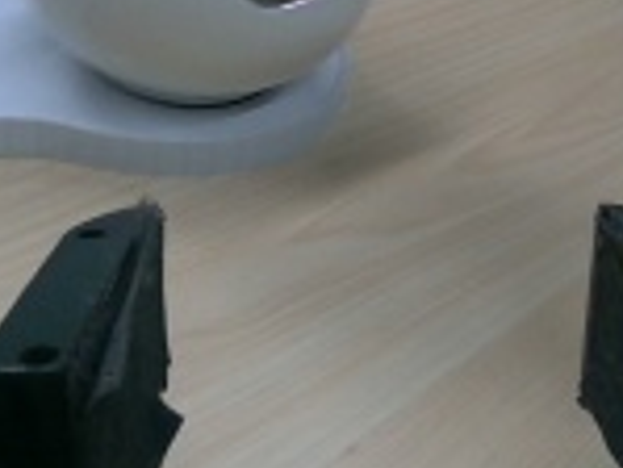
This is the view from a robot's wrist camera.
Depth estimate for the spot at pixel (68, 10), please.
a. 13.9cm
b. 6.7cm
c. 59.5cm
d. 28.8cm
d. 28.8cm
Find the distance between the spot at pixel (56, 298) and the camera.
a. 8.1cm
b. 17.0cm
a. 8.1cm
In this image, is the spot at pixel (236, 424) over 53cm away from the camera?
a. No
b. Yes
a. No
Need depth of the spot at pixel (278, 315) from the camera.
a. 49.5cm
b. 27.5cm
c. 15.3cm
b. 27.5cm
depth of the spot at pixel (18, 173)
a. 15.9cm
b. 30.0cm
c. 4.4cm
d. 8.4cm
b. 30.0cm
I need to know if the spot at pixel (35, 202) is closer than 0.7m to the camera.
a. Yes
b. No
a. Yes
